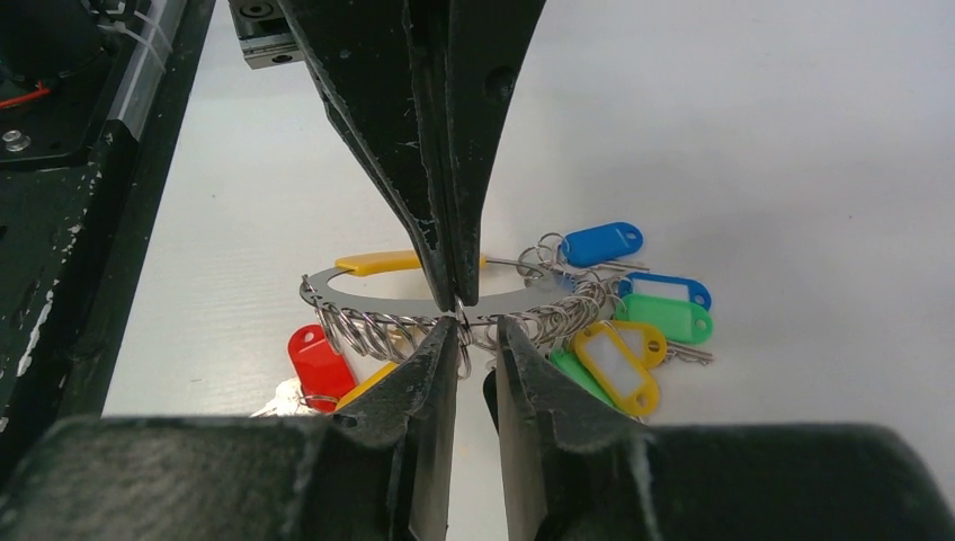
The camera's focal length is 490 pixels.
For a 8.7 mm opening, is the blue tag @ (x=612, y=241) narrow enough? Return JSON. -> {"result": false}
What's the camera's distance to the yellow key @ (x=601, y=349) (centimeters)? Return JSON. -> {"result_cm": 23.2}
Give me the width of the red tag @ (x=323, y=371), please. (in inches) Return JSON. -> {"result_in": 0.8}
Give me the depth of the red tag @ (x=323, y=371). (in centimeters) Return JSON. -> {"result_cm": 23.0}
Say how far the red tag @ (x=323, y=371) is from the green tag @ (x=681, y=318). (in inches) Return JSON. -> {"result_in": 7.0}
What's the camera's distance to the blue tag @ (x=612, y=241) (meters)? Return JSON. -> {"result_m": 0.268}
